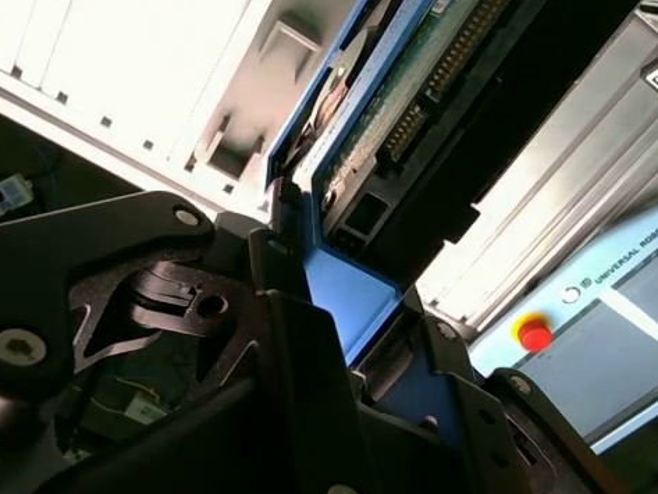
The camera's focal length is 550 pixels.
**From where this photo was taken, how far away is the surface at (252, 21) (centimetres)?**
43.6 centimeters

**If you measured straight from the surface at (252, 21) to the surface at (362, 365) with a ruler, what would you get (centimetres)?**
36.9 centimeters

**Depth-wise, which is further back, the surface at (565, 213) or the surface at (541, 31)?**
The surface at (565, 213)

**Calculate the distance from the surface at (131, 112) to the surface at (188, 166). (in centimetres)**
6.6 centimeters

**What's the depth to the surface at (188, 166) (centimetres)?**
49.1 centimeters

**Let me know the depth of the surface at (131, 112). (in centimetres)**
46.3 centimeters

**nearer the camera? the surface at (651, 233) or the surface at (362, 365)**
The surface at (362, 365)

